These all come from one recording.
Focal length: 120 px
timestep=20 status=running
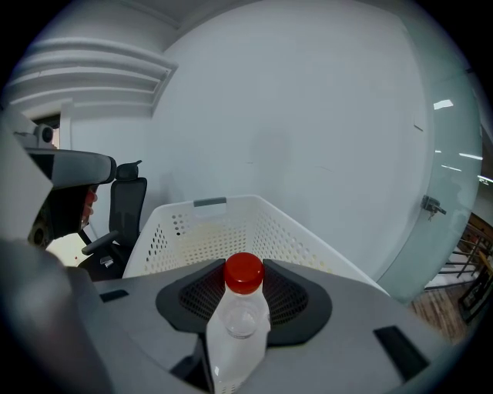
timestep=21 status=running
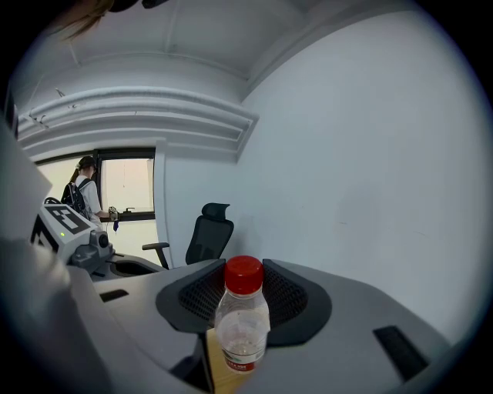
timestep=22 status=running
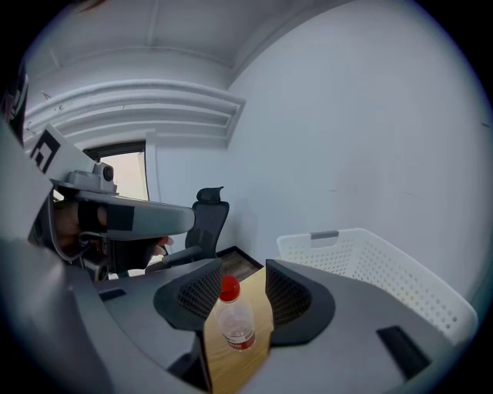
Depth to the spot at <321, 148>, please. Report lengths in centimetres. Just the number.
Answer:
62.9
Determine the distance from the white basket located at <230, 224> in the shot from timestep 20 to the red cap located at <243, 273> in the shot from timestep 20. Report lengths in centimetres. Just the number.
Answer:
21.8
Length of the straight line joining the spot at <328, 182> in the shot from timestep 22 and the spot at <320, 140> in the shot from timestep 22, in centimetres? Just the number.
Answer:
27.8
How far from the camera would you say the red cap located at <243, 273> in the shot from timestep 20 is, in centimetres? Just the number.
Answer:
9.5
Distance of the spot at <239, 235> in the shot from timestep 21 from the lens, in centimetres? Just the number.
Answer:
158.3
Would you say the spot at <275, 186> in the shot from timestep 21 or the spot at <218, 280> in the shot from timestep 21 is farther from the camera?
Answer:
spot at <275, 186> in the shot from timestep 21
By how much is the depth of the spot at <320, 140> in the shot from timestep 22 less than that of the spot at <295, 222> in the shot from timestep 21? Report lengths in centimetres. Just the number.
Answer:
23.9
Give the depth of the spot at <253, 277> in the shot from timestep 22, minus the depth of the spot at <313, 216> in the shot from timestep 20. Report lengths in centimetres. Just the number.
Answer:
-24.1
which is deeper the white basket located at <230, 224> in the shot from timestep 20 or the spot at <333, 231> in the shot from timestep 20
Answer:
spot at <333, 231> in the shot from timestep 20
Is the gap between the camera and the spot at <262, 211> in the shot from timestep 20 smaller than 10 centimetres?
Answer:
no
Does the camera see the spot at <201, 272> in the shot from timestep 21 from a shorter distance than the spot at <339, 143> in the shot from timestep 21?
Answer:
yes
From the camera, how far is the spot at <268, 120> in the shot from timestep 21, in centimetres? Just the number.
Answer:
102.3
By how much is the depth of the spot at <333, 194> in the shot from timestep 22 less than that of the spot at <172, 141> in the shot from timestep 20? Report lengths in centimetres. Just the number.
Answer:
32.8
